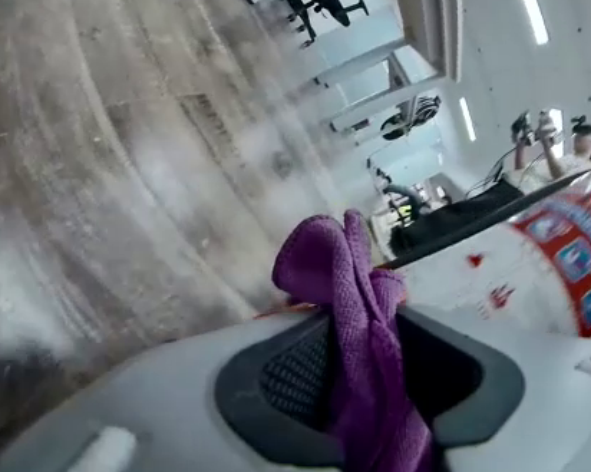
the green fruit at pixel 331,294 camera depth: no green fruit in view
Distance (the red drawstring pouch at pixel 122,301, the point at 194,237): no red drawstring pouch visible
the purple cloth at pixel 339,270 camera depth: 3.9 inches
